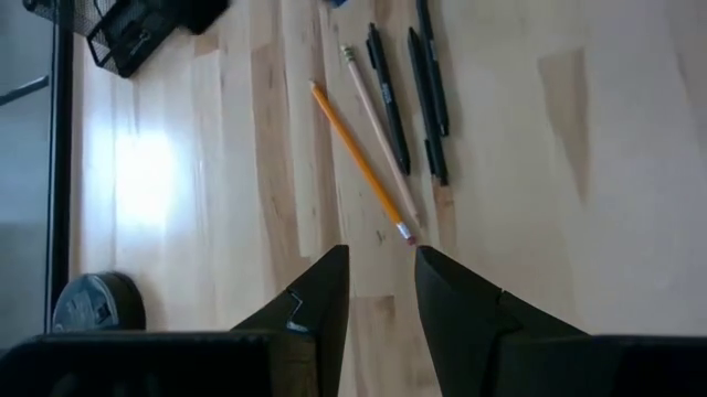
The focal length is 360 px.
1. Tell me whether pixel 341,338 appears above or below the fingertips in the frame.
below
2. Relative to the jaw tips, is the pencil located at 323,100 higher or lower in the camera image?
higher
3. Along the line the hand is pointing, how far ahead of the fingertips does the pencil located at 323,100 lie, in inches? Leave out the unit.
10.3
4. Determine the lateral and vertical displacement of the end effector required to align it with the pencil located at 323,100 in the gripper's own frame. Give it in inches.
1.7 to the left / 1.1 up
